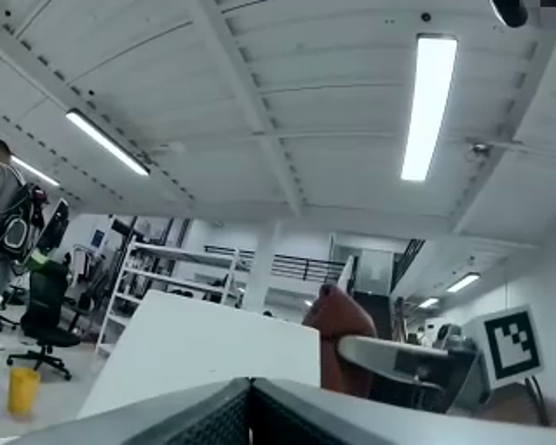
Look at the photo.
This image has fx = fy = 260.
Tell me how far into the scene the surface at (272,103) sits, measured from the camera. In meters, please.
2.15m
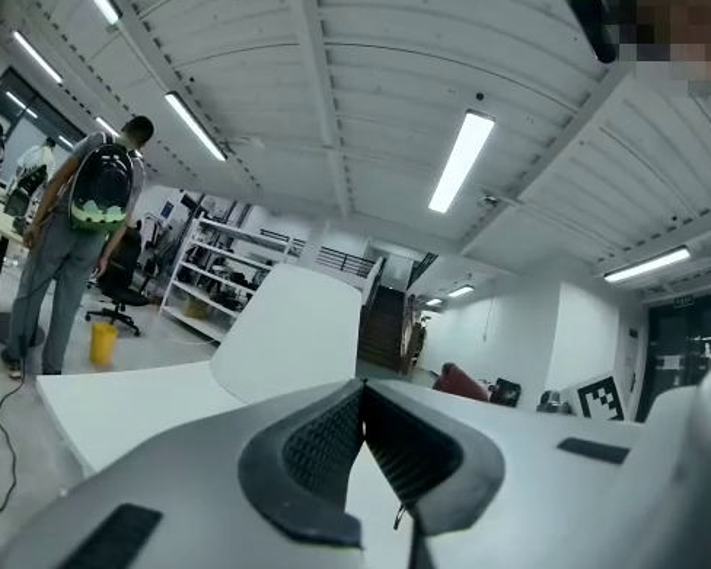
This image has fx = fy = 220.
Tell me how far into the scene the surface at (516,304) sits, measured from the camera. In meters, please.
2.91m
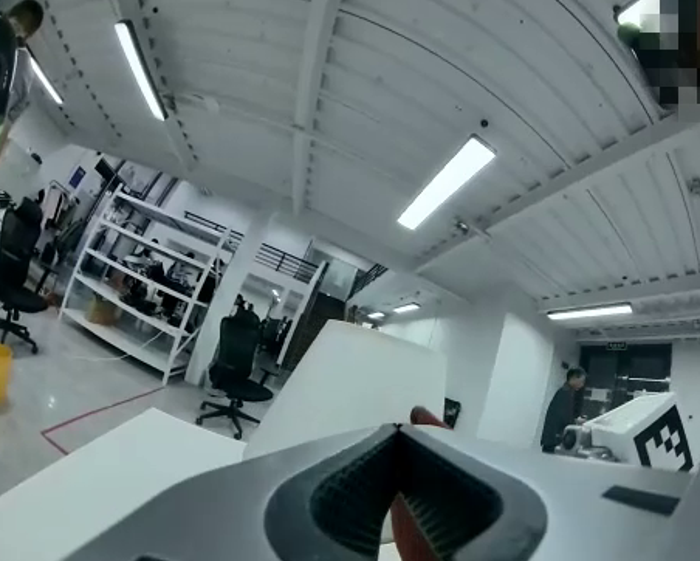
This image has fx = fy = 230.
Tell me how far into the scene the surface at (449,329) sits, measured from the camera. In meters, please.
3.60m
